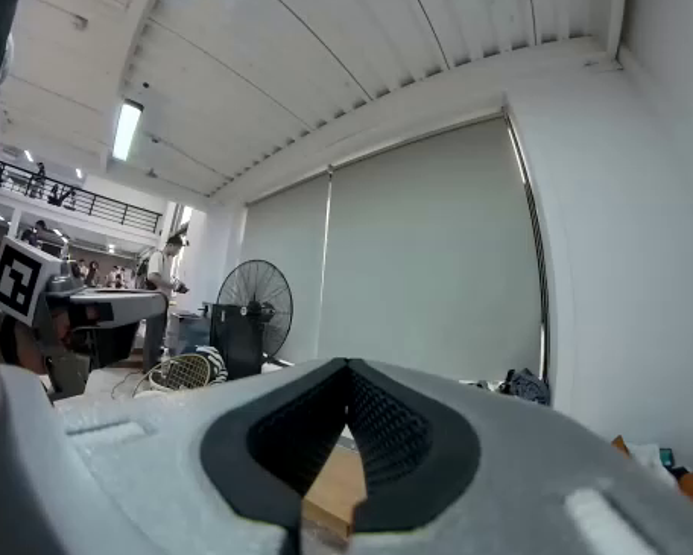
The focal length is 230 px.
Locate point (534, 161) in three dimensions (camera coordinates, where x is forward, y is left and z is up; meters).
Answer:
(1.016, -1.123, 0.657)

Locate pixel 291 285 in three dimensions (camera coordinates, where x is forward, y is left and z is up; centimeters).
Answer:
(245.9, 60.0, -8.7)

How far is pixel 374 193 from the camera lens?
194.1cm

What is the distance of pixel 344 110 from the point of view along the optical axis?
1817mm

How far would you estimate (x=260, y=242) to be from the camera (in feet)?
9.577

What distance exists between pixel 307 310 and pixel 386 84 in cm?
220.3

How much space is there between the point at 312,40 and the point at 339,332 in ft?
7.644

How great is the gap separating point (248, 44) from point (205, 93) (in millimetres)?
702

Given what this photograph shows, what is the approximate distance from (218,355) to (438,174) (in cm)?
235.7

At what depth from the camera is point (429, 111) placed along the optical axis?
142.9 centimetres

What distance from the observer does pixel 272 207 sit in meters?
2.858

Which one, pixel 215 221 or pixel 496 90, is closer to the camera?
pixel 496 90

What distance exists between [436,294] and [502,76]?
1684 mm

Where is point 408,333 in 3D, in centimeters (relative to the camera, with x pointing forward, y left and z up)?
(165.7, -45.0, -42.1)

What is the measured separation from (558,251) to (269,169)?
115.99 inches

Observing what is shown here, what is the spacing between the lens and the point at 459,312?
1.457 metres

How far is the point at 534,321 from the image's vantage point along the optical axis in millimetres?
1174

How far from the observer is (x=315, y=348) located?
2171 mm

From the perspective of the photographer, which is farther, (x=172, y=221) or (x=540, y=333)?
(x=172, y=221)

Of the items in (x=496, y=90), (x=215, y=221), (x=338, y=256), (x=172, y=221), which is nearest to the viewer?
(x=496, y=90)

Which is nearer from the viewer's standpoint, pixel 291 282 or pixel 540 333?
pixel 540 333

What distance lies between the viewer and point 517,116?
1056mm

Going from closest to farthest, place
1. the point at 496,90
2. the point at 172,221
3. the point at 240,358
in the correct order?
the point at 496,90 → the point at 240,358 → the point at 172,221
